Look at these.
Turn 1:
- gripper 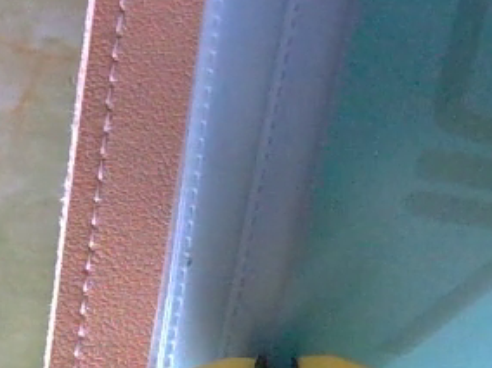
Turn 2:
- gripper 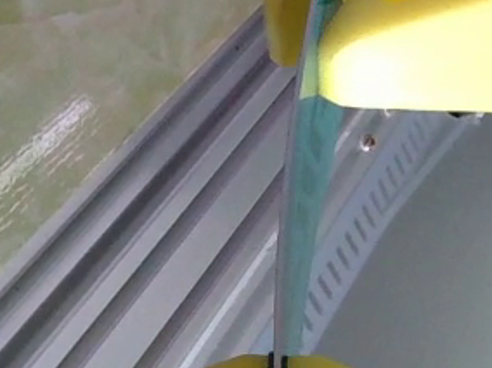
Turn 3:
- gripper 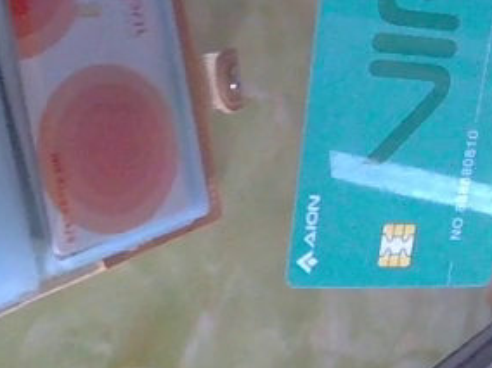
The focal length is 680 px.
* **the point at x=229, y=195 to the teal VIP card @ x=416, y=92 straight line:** 5 in
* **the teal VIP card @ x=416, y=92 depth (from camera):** 6 in
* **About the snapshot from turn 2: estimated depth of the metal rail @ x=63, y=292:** 11 in
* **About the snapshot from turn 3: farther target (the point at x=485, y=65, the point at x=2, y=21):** the point at x=2, y=21
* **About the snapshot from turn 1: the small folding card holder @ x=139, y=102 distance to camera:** 3 in
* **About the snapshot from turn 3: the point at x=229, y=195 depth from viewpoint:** 11 in
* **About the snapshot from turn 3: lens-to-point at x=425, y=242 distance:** 6 in
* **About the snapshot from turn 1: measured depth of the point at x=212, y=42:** 3 in
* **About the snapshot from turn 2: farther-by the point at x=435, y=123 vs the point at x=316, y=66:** 14 in
